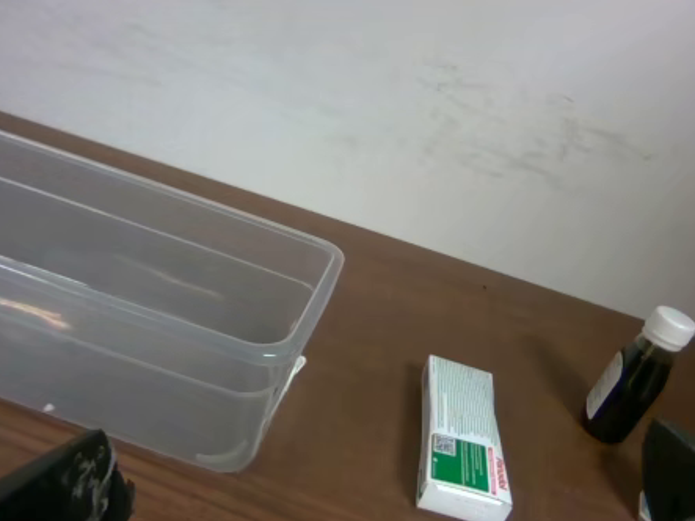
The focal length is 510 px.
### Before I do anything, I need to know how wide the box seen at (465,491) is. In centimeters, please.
approximately 4.9 centimeters

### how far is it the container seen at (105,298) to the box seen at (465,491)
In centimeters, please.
approximately 21.7 centimeters

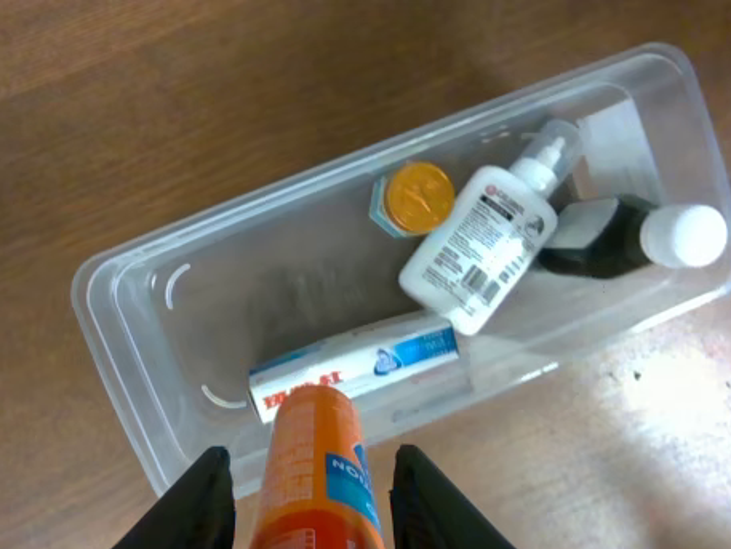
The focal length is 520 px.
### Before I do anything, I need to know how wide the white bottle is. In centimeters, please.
approximately 6.0 centimeters

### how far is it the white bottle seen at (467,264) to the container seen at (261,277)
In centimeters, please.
approximately 13.1 centimeters

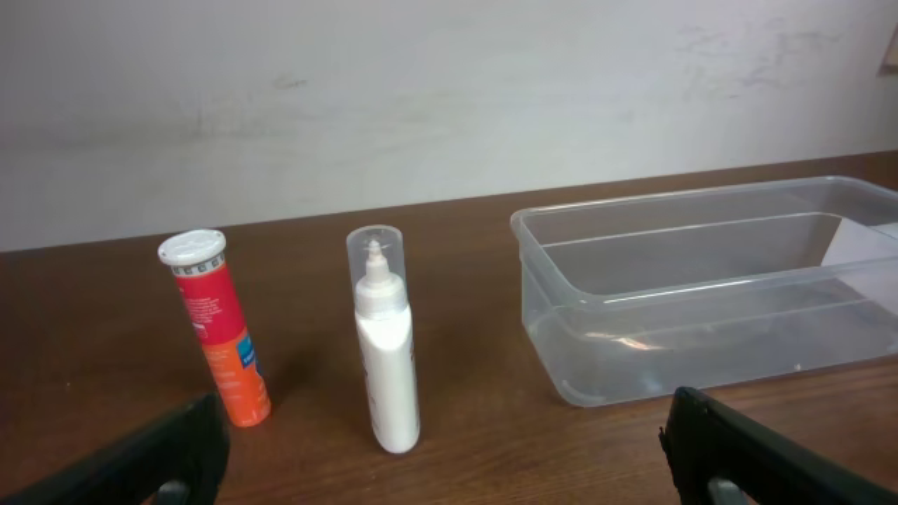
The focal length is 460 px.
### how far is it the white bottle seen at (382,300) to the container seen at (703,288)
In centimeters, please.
approximately 18.7 centimeters

